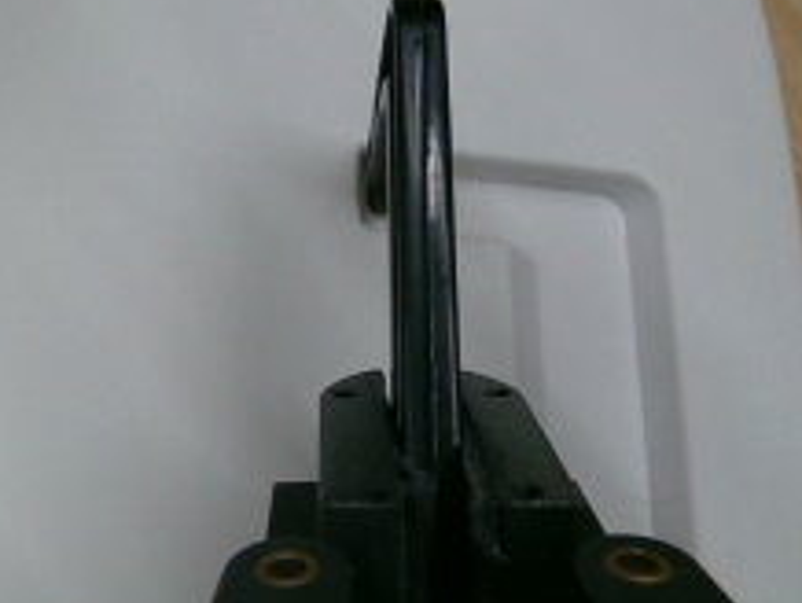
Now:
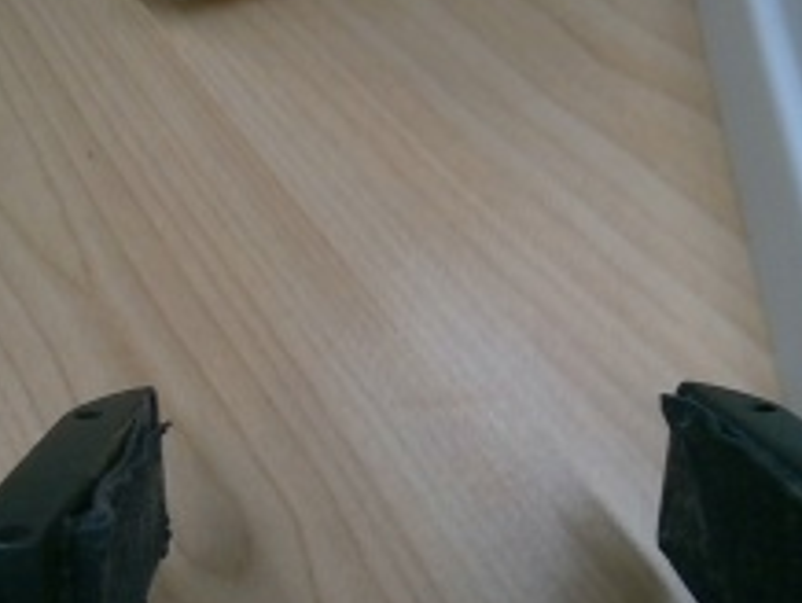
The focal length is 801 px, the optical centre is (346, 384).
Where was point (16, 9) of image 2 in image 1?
out of view
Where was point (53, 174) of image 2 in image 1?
out of view
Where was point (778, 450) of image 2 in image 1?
on the gripper
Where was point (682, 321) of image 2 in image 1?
out of view
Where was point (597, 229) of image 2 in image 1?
out of view
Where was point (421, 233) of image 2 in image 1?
out of view
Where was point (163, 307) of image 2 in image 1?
out of view
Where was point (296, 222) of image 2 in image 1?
out of view
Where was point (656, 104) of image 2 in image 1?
out of view
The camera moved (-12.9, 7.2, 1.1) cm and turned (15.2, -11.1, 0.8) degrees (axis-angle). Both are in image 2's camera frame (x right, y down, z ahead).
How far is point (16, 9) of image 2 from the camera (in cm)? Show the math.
Same point in image 1: out of view, so can't triangulate
Depth by eye ≈ 15.9 cm
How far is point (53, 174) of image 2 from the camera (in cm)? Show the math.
Same point in image 1: out of view, so can't triangulate
Depth by eye ≈ 13.9 cm
